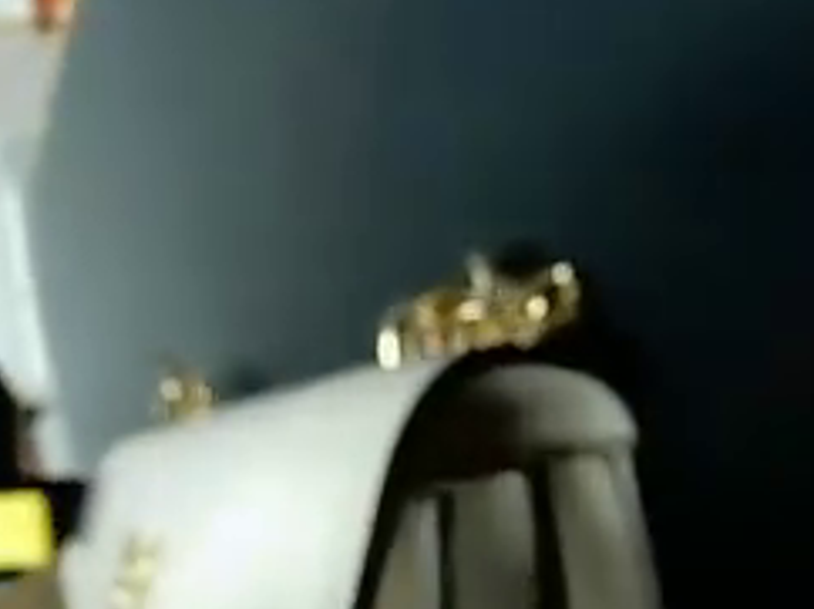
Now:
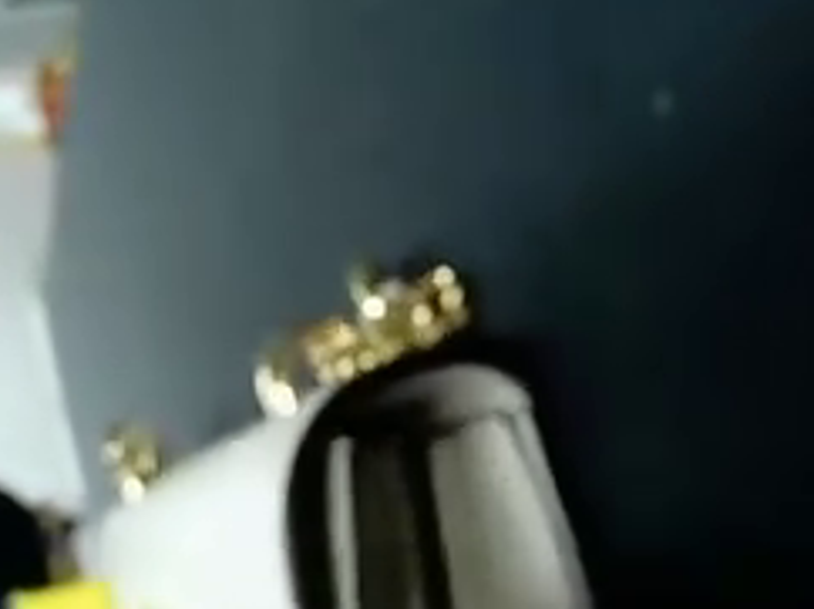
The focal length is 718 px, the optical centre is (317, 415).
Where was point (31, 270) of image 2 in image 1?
[11, 156]
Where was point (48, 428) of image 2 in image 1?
[16, 312]
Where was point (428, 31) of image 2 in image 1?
[569, 16]
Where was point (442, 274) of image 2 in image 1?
[560, 271]
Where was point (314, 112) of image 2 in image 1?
[407, 63]
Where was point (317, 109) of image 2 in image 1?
[413, 61]
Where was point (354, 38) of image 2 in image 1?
out of view
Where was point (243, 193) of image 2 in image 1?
[303, 127]
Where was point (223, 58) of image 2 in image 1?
out of view
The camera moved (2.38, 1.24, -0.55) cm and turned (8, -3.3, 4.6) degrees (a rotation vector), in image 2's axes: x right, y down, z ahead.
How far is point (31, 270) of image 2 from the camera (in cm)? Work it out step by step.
Match in image 1: (11, 156)
Lens distortion: too large to triangulate
Depth: about 267.4 cm
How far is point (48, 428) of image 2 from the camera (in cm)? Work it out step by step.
Match in image 1: (16, 312)
Lens distortion: too large to triangulate
Depth: about 256.7 cm
